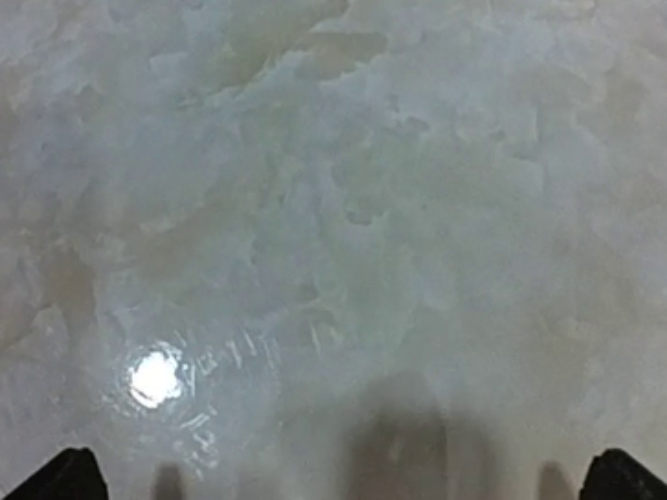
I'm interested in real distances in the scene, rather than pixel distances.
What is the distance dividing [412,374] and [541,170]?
0.067m

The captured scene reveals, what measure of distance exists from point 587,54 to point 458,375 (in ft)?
0.361

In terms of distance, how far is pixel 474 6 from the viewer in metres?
0.182

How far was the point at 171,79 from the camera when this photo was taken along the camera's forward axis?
0.165 m

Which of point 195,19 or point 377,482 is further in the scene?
point 195,19

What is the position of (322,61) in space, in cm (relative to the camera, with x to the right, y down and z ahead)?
(-0.3, -5.3, 17.1)

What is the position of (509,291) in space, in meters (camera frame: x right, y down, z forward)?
(0.045, 0.011, 0.156)

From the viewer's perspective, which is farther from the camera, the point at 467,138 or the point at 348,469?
the point at 467,138

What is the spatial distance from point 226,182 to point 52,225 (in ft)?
0.155

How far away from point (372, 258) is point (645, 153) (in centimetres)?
9.2

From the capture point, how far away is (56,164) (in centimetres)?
15.5

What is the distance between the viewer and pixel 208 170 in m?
0.158

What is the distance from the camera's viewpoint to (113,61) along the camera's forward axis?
0.165 metres

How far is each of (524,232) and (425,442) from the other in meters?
0.060

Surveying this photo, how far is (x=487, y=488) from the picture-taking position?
0.463ft

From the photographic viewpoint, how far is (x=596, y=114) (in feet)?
0.572

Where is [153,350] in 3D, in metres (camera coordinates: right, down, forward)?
(-0.043, 0.024, 0.144)

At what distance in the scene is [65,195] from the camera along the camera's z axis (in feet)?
0.501

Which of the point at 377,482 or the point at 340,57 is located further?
the point at 340,57

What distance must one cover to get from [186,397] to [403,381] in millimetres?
51

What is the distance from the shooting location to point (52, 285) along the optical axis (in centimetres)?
14.6
